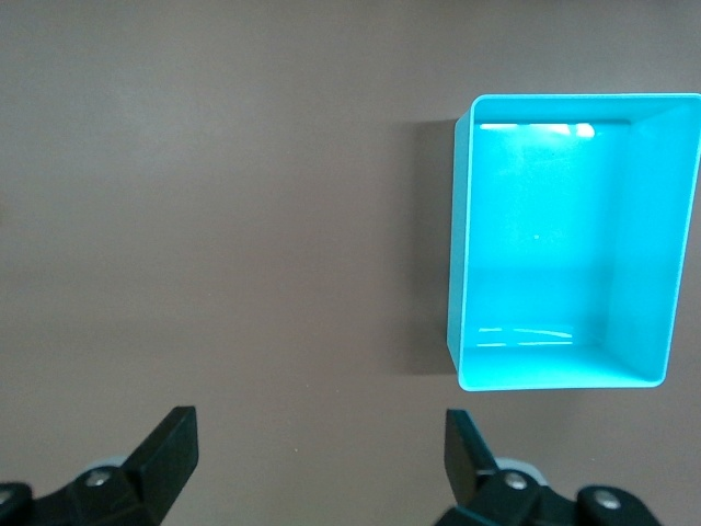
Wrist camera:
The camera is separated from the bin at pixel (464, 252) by 46.0 centimetres.
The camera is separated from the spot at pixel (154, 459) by 11.7 centimetres.
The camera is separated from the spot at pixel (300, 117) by 51.6 centimetres.
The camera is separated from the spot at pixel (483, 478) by 11.1 centimetres.
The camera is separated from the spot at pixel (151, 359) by 57.7 centimetres.
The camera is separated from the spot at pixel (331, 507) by 62.9 centimetres.
